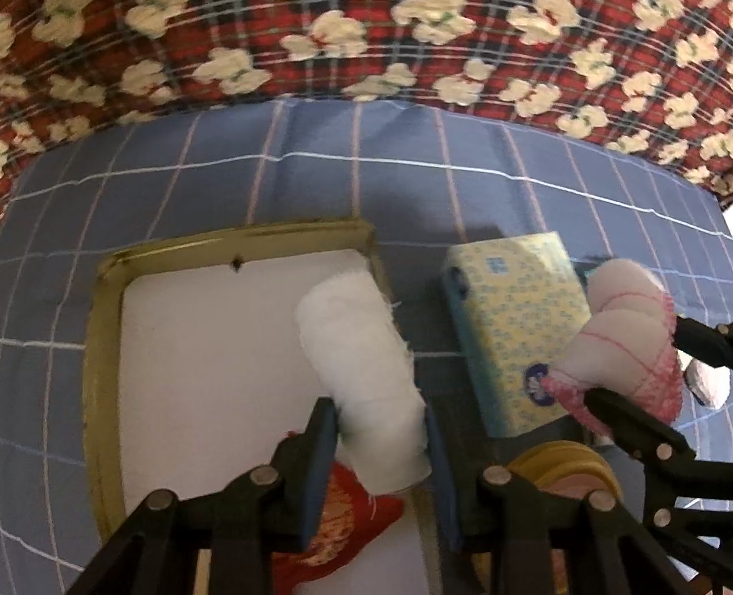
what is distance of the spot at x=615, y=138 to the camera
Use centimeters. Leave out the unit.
39.0
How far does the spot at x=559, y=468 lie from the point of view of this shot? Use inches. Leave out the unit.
6.8
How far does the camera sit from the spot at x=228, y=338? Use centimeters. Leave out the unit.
22.8
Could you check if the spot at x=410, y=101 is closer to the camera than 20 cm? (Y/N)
N
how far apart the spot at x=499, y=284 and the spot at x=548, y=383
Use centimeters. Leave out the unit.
8.8
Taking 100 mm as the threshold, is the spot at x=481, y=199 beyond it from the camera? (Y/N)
Y
